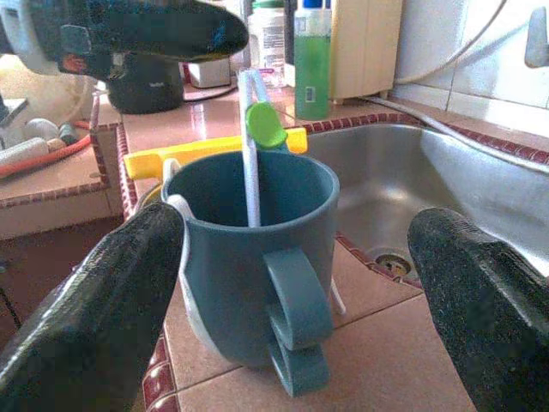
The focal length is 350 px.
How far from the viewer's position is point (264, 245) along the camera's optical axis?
0.428ft

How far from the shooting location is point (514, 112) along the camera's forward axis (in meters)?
0.505

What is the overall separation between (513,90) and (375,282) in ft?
1.475

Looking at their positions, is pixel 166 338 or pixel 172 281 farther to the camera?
pixel 166 338

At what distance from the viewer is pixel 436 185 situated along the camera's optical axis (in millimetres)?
560

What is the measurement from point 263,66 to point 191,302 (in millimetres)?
816

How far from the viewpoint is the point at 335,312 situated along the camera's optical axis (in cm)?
21.2

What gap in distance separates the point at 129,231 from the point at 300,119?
0.550 m

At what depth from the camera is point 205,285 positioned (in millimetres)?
146

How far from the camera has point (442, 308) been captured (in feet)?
0.268

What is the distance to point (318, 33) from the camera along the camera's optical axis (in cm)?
53.0

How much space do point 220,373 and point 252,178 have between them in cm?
10.4

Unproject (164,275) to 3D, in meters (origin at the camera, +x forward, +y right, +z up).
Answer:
(0.081, -0.026, -0.018)

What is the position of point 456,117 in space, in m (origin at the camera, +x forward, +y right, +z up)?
(0.573, 0.309, 0.142)

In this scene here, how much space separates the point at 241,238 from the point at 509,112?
1.813 feet

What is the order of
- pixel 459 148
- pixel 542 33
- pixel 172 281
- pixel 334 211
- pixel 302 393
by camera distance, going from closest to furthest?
1. pixel 172 281
2. pixel 302 393
3. pixel 334 211
4. pixel 542 33
5. pixel 459 148

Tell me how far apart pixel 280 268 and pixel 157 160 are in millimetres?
170

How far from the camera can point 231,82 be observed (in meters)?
0.930

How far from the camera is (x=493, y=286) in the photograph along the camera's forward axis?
2.49 inches

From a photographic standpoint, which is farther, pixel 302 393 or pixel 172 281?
pixel 302 393

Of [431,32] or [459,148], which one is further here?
[431,32]

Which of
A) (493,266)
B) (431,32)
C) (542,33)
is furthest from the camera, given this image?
(431,32)

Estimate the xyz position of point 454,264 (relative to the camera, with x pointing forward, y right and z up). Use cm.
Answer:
(7.6, 4.0, -1.4)
